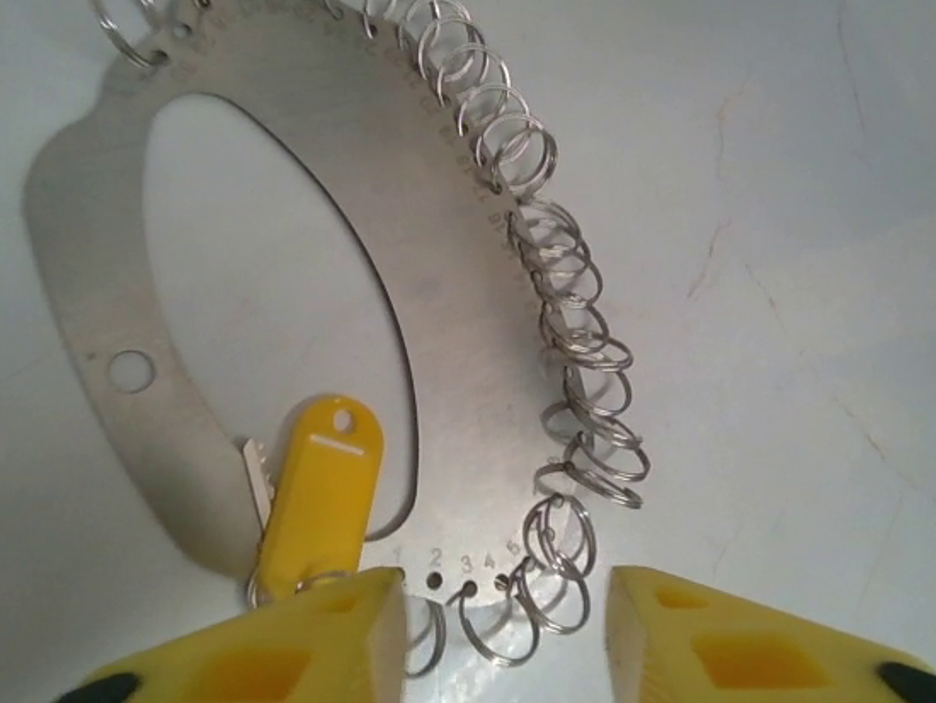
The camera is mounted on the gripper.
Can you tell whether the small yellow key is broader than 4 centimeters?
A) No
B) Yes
A
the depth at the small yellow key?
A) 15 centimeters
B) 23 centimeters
A
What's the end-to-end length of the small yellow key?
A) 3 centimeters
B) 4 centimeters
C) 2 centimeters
B
